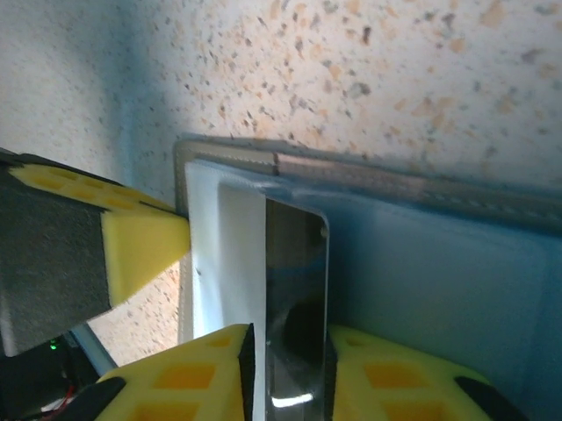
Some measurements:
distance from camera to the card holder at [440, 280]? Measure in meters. 0.069 m
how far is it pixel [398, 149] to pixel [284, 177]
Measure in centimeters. 3.7 cm
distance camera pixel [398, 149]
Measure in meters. 0.078 m
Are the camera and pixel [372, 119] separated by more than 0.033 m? yes
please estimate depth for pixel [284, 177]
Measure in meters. 0.104 m
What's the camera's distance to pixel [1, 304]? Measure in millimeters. 105 mm
